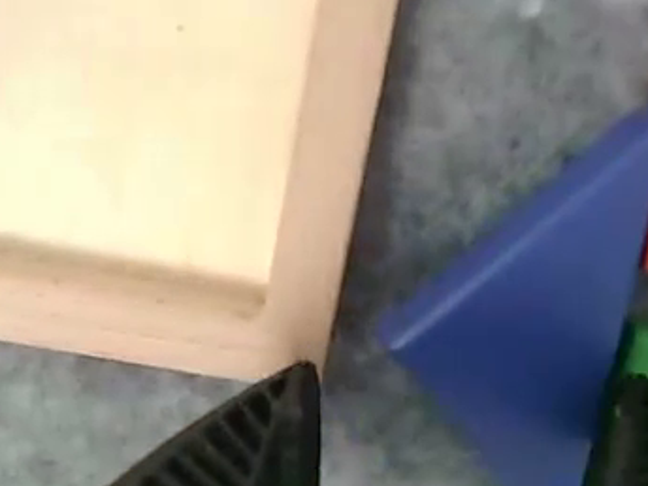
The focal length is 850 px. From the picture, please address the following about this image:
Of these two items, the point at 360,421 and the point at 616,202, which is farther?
the point at 360,421

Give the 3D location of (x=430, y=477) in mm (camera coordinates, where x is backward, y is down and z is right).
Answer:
(-131, 37, 17)

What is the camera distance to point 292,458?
0.110m

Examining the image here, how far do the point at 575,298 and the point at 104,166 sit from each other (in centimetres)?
6.7

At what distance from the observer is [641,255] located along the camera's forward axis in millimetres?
117

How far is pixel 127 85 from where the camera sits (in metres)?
0.118

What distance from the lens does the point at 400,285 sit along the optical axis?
0.124 m

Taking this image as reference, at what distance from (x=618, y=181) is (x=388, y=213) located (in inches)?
1.28

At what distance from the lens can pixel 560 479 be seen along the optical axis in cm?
12.1

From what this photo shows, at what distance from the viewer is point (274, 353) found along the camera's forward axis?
0.389ft

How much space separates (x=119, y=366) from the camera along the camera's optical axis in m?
0.129

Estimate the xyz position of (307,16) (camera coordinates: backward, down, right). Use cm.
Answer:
(-11.5, -3.0, -0.2)

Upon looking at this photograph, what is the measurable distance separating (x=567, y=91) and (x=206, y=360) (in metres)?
0.063

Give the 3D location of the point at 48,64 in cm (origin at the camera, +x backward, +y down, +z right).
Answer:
(-11.8, -2.4, -3.7)

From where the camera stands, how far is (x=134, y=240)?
0.124 meters

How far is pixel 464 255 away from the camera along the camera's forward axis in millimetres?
115

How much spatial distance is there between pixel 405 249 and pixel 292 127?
0.024 meters

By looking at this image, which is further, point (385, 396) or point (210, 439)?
point (385, 396)

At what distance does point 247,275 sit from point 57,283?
26 mm
